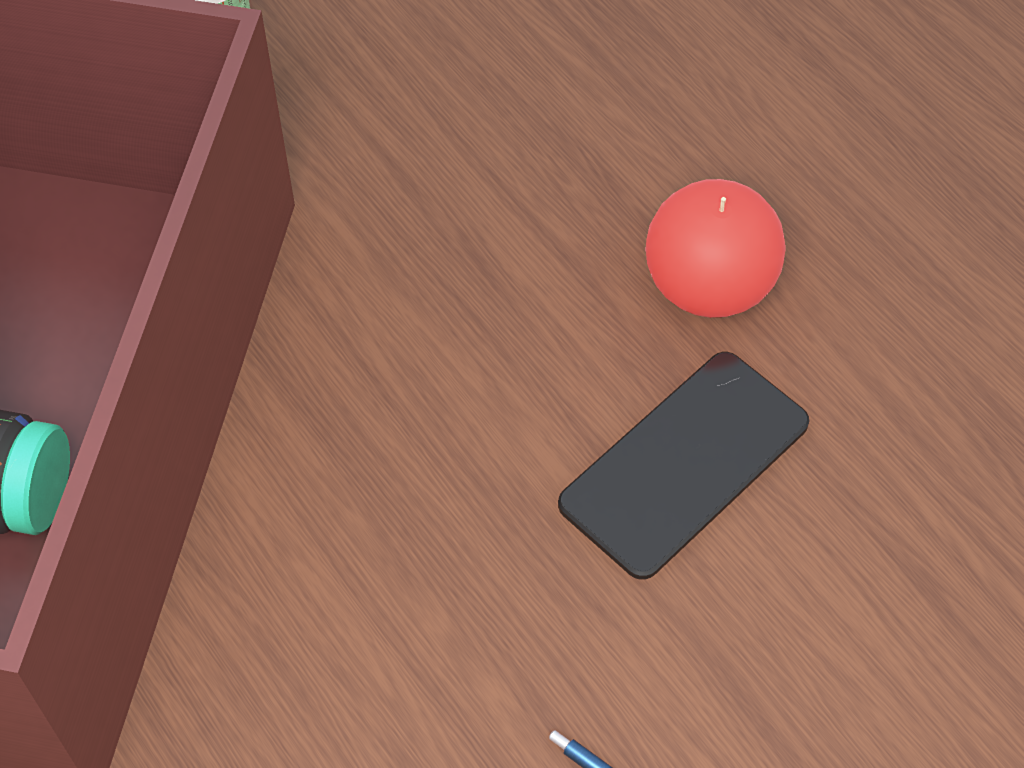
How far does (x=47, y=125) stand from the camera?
3.442 feet

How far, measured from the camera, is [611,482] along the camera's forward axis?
0.975m

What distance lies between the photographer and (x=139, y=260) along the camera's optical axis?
1058 millimetres

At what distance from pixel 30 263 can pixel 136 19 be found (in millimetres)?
184

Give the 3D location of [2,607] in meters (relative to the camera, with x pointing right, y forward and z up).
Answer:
(-0.270, 0.942, -0.118)

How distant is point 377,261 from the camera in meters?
1.062

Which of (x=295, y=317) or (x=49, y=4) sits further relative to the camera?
(x=295, y=317)

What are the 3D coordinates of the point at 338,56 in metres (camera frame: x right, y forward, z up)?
(-0.112, 1.145, 0.211)

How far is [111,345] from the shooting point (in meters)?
1.027

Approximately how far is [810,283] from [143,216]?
1.321 ft

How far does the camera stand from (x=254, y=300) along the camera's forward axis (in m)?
1.026

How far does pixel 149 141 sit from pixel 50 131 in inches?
2.46

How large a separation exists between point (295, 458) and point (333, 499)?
34 millimetres

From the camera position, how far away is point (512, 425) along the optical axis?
3.290 feet

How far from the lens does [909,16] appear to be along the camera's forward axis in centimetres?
116.3

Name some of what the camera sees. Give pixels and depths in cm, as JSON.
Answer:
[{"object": "phone", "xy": [682, 464], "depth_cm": 98.0}, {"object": "plug", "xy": [577, 752], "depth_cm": 89.4}]

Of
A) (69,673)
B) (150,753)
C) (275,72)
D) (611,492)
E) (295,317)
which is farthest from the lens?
(275,72)

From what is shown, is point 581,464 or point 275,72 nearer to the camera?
point 581,464
